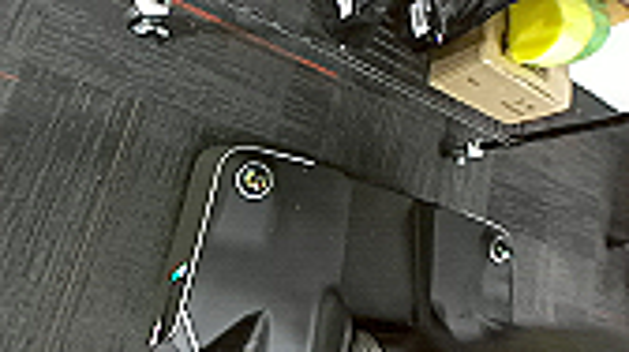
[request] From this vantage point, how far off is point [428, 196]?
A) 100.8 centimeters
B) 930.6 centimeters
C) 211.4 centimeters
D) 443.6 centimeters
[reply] A
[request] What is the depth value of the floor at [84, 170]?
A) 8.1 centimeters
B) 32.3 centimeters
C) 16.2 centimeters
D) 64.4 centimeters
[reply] D
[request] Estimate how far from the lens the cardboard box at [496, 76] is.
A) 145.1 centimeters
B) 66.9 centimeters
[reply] B
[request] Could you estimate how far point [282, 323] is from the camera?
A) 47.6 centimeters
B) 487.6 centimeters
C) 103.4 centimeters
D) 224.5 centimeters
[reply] A
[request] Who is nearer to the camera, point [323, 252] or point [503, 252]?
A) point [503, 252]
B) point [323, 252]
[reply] B
